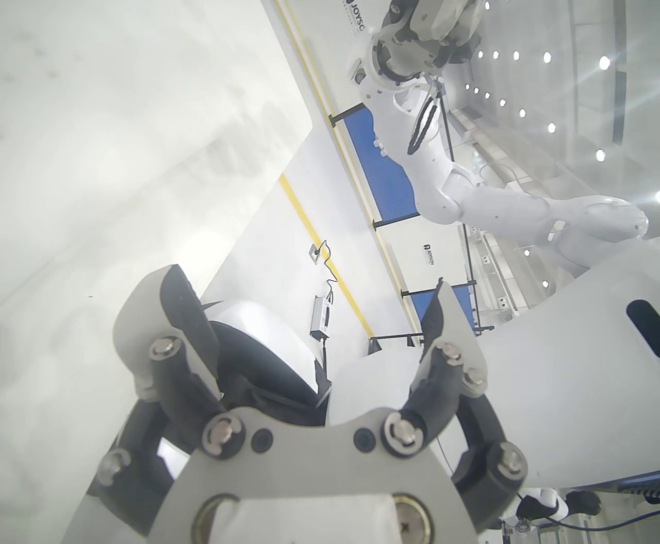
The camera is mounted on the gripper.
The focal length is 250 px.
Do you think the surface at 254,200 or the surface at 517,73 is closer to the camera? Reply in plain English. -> the surface at 254,200
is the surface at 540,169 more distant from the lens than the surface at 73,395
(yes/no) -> Yes.
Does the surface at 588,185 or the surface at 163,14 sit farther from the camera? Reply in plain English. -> The surface at 588,185 is more distant.
